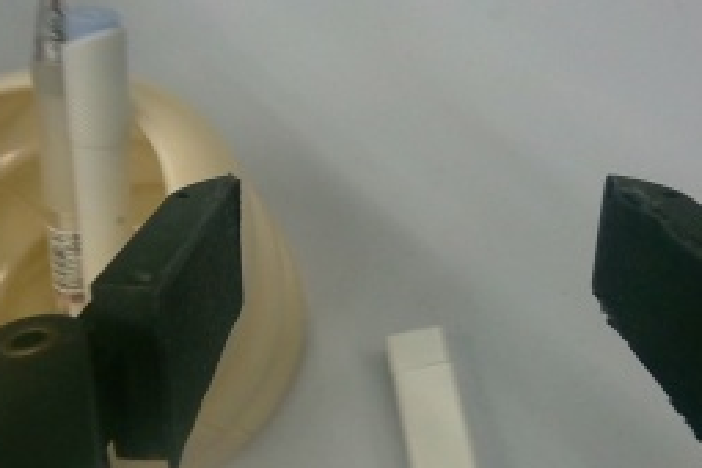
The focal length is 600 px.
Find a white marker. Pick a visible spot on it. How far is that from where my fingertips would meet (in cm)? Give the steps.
Where the fingertips would meet: pixel (412, 215), depth ≈ 11.2 cm
White marker: pixel (439, 414), depth ≈ 17.6 cm
Forward = object depth - fingertip depth = 17.6 - 11.2 = 6.4 cm
Right of the fingertips ≈ 1.3 cm
Down from the fingertips ≈ 6.2 cm
Total distance = √(forward² + right² + down²) = √(6.4² + 1.3² + 6.2²) = 9.0 cm
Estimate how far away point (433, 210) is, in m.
0.22
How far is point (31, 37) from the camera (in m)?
0.28
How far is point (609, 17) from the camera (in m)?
0.25
